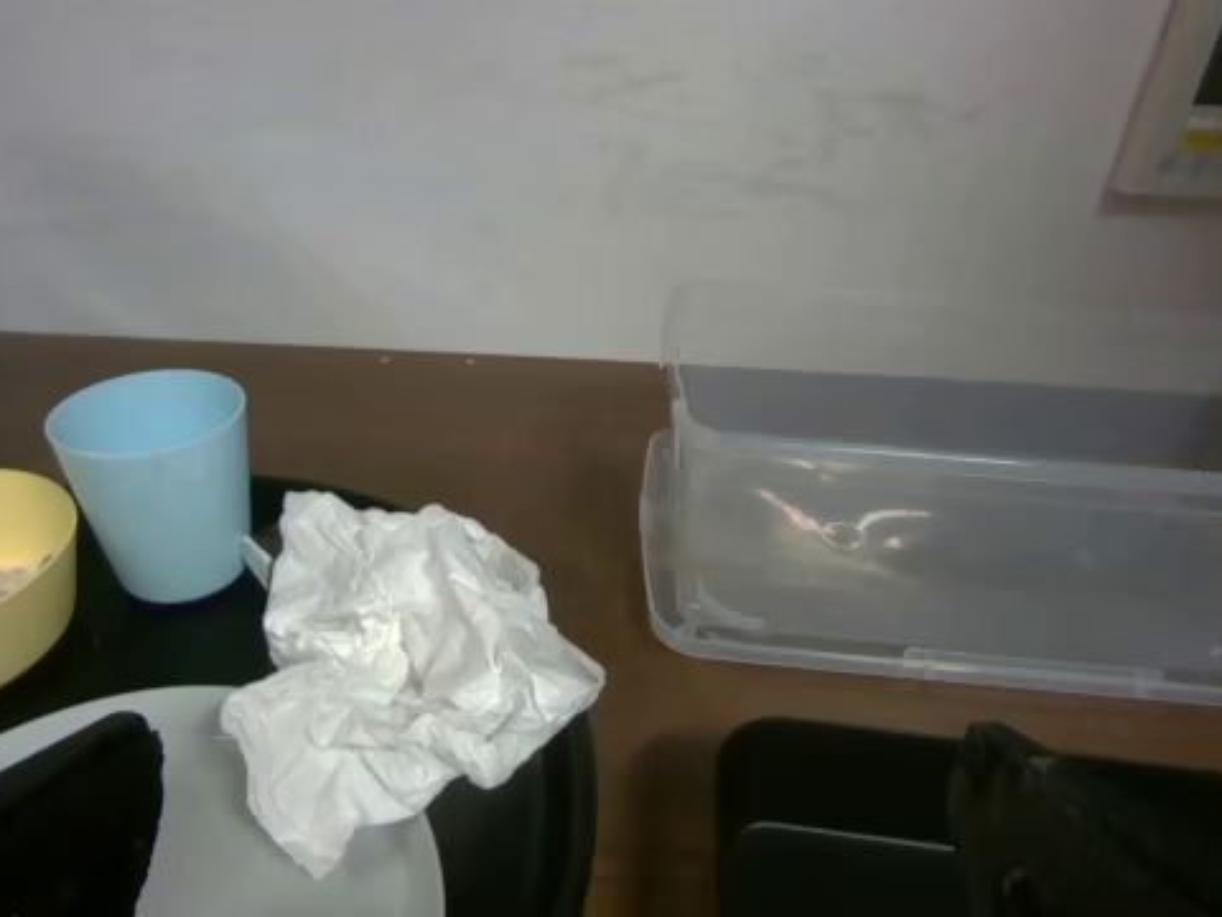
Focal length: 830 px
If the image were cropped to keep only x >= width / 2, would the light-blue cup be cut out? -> yes
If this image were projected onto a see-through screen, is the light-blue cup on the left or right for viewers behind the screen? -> right
